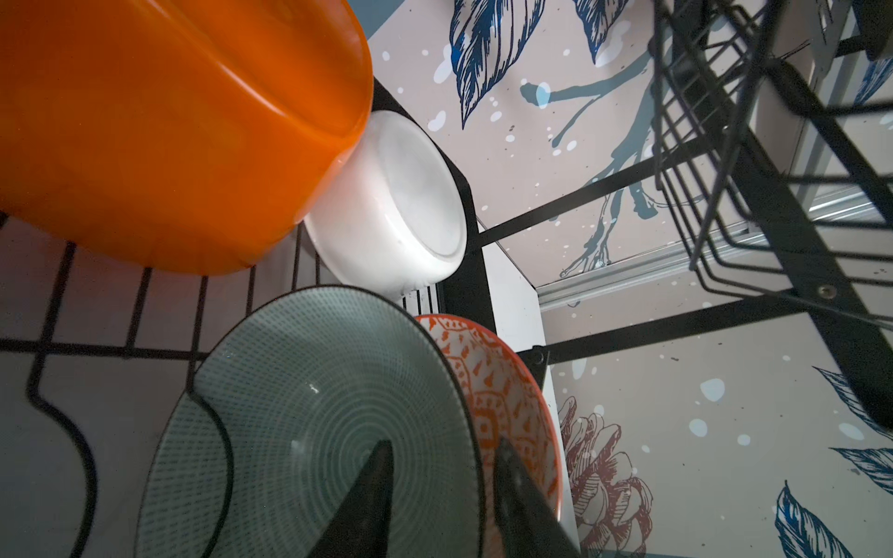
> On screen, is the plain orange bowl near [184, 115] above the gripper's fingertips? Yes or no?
yes
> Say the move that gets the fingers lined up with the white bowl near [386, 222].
1.1 in left, 1.5 in up
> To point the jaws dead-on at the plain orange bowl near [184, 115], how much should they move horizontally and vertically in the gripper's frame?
2.5 in left, 3.4 in up
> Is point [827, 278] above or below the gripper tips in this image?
above
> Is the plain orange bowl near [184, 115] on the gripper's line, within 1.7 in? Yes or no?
no
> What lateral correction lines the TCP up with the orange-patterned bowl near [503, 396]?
1.1 in right
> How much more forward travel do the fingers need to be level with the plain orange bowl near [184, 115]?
1.0 in
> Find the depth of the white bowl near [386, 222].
6.1 in
